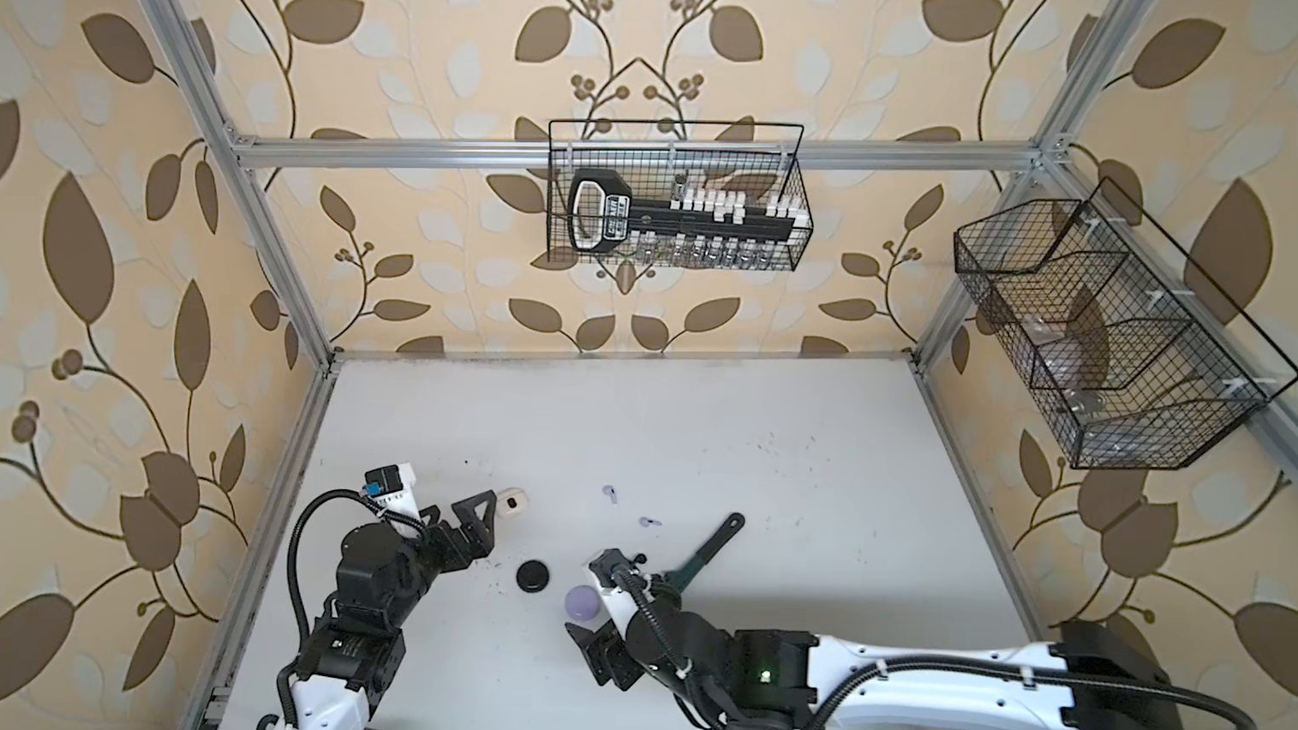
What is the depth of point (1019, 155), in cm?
92.4
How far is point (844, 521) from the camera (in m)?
1.00
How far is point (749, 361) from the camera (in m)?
1.22
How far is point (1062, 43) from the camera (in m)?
0.83
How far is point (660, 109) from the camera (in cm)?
89.6
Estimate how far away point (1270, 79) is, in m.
0.63
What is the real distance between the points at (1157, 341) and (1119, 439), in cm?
16.1
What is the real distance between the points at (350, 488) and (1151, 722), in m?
0.72
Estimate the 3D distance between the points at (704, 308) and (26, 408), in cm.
97.2
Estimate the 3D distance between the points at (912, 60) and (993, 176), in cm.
25.6
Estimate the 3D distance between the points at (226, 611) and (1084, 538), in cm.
124.5
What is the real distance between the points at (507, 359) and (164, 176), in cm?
60.5
